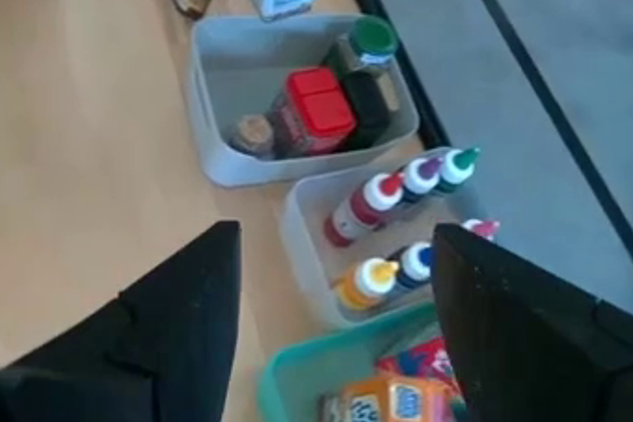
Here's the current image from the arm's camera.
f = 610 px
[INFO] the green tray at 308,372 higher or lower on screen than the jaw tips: lower
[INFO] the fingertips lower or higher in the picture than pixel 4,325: higher
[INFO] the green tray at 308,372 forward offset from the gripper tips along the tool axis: 29.8cm
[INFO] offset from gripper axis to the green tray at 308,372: 0.6cm to the right; 28.8cm down
